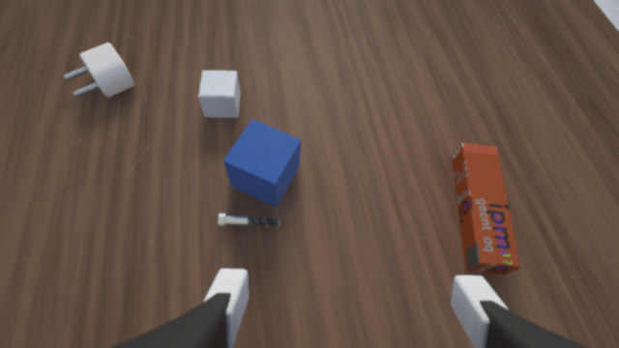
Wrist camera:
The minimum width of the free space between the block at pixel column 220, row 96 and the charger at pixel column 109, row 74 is 5.4 centimeters.
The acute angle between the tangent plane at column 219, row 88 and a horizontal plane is 0 degrees.
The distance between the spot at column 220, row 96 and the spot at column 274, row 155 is 6.7 centimeters.
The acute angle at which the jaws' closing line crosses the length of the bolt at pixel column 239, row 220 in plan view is 1 degree.
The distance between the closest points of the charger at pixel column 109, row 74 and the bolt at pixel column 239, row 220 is 12.6 centimeters.
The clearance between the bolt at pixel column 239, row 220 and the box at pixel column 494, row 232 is 11.8 centimeters.
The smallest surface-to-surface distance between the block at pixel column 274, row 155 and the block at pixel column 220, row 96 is 3.0 centimeters.
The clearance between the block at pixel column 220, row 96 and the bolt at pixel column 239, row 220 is 7.8 centimeters.
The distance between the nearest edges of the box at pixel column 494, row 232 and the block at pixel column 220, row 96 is 16.0 centimeters.
